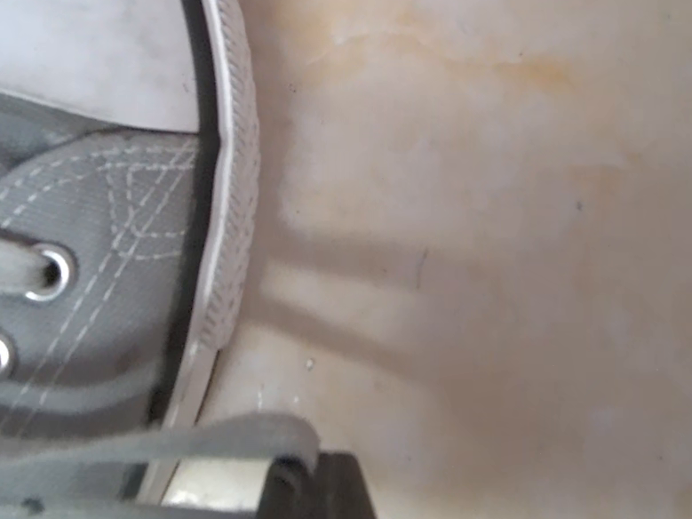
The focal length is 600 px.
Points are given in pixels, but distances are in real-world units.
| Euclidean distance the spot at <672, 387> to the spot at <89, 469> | 125 millimeters. |
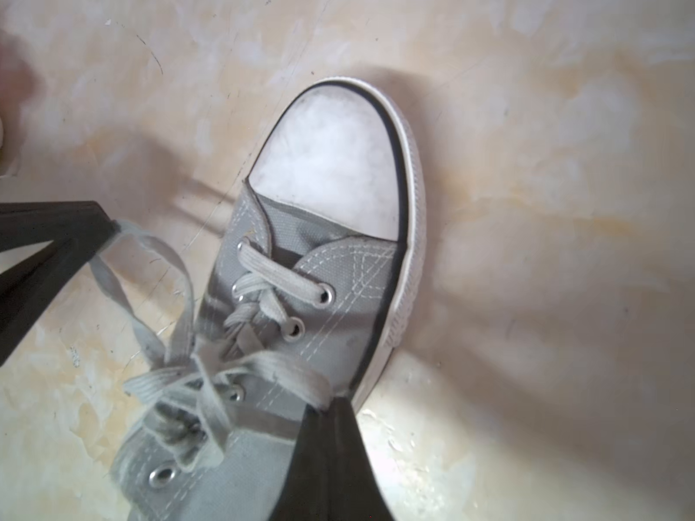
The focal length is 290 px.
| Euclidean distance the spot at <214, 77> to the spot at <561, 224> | 209 millimeters. |
